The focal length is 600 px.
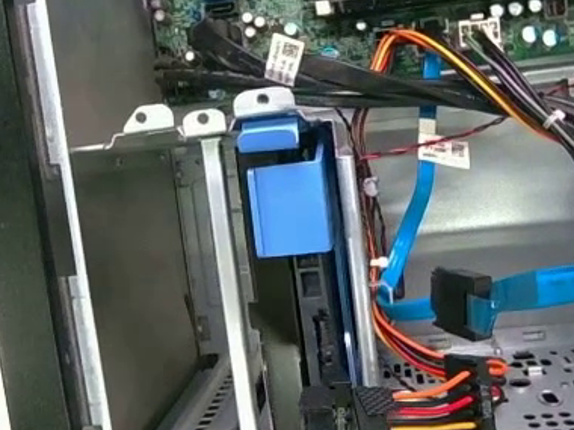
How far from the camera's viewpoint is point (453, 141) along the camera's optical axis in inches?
10.19

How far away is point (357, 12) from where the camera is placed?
290mm

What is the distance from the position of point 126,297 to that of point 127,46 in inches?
4.31

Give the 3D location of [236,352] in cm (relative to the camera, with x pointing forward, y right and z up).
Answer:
(18.2, -1.5, -4.1)

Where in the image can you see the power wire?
(428, 396)

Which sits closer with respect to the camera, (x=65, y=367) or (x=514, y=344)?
(x=65, y=367)

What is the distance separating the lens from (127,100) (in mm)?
254

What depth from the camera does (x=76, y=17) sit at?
0.706 feet

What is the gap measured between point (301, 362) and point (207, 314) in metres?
0.163

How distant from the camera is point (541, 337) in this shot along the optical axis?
319 mm

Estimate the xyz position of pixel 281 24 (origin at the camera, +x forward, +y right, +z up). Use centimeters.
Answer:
(29.9, -0.3, 9.6)

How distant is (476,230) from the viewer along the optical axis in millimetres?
319

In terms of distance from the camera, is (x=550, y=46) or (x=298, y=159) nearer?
(x=298, y=159)

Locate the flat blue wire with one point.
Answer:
(536, 288)

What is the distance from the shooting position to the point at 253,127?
0.167 metres

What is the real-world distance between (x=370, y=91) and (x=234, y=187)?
3.50 inches

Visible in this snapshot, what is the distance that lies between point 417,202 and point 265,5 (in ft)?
0.427

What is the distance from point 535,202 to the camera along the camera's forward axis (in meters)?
0.313

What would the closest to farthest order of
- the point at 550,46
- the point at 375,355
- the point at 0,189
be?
1. the point at 0,189
2. the point at 375,355
3. the point at 550,46
